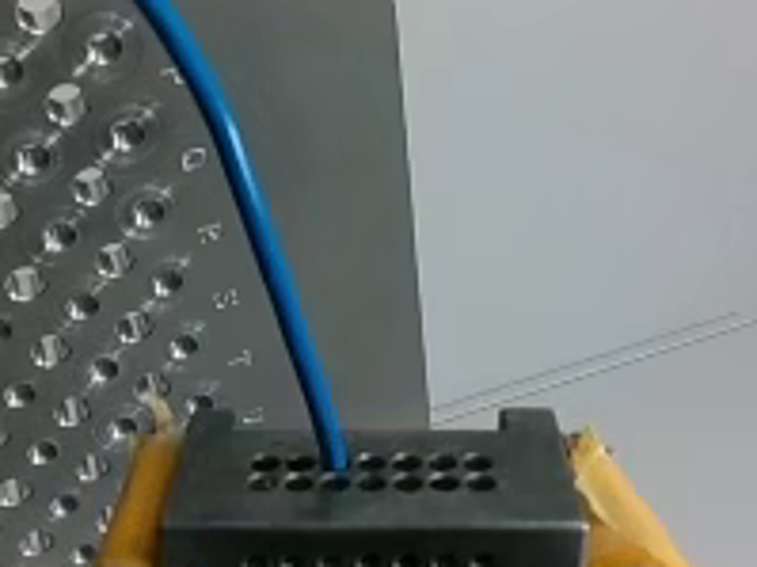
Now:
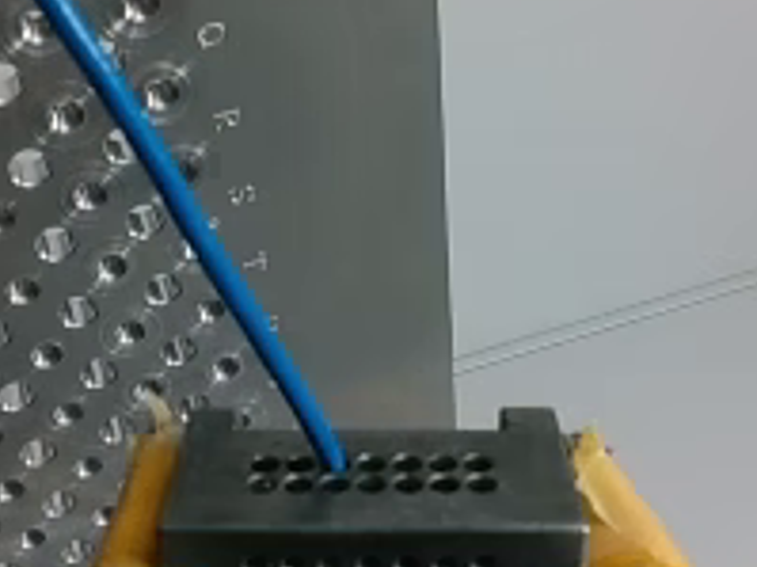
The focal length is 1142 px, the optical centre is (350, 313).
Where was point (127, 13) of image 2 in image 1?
[90, 57]
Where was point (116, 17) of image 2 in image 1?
[79, 61]
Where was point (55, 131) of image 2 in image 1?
[21, 173]
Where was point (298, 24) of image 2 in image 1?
[260, 65]
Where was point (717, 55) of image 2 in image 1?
[702, 84]
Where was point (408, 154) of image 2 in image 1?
[375, 189]
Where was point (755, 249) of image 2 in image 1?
[747, 276]
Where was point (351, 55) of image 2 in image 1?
[314, 94]
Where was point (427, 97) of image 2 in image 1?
[391, 133]
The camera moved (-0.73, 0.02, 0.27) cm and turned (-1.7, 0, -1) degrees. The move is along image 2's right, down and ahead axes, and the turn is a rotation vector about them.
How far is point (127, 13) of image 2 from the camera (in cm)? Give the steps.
Match in image 1: (90, 57)
Lens distortion: small
Without the rotation = (90, 57) rotated by (1.7, 0, 1) degrees = (93, 17)
Shift in x = 93 - 127 = -34 px
Pixels from centre = 93 - 350 = -257 px
Depth = (focal length · move right - pixels from centre · move ahead) / shift = (1142 · (-0.73) - (-257) · 0.27) / (-34) = (-833.66 - (-69.39)) / (-34) = -764.27 / (-34) = 22.5 cm
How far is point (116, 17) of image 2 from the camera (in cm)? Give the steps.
Match in image 1: (79, 61)
Lens distortion: small
Without the rotation = (79, 61) rotated by (1.7, 0, 1) degrees = (82, 20)
Shift in x = 82 - 116 = -34 px
Pixels from centre = 82 - 350 = -268 px
Depth = (focal length · move right - pixels from centre · move ahead) / shift = (1142 · (-0.73) - (-268) · 0.27) / (-34) = (-833.66 - (-72.36)) / (-34) = -761.3 / (-34) = 22.4 cm
